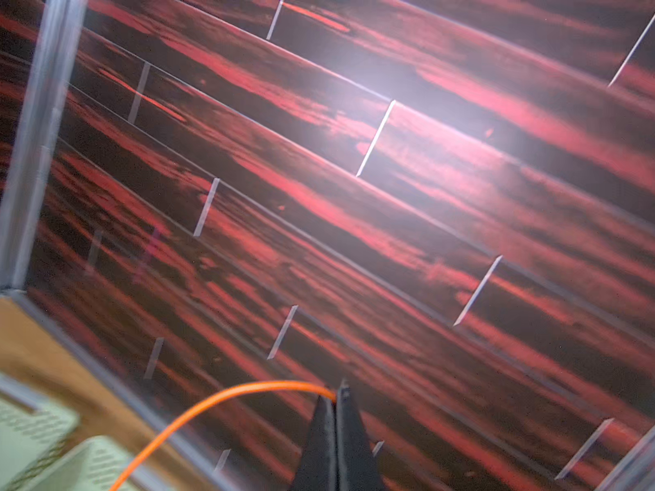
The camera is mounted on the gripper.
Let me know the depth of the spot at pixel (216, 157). That's 0.488 metres.
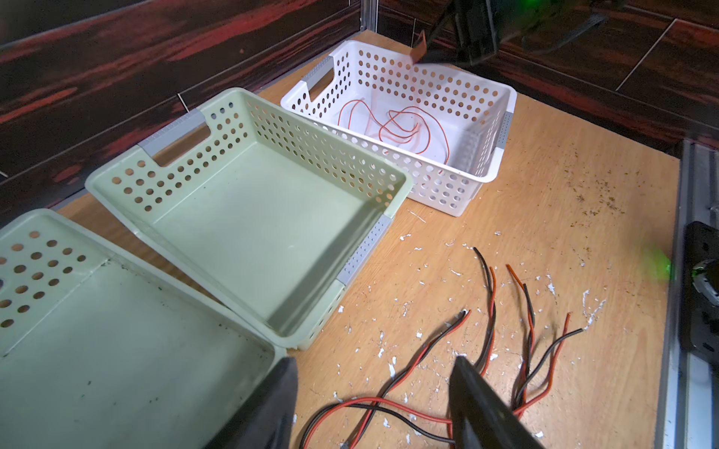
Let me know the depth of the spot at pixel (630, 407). That's 0.251 metres.
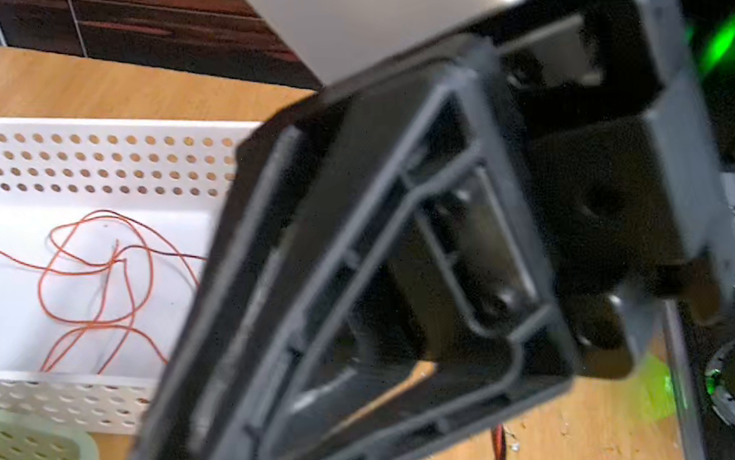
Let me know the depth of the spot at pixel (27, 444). That's 0.254 metres.
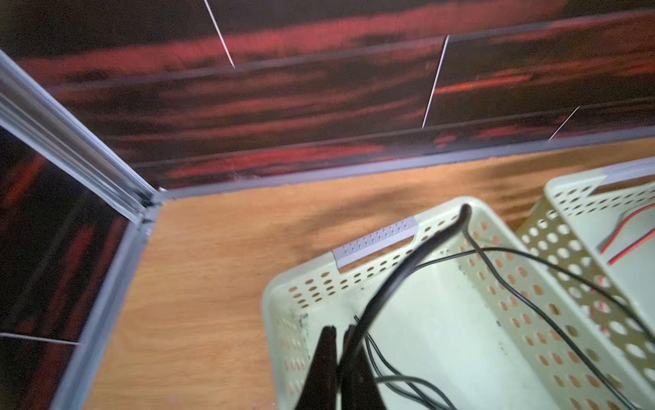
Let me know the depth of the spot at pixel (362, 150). That's 0.358 metres.
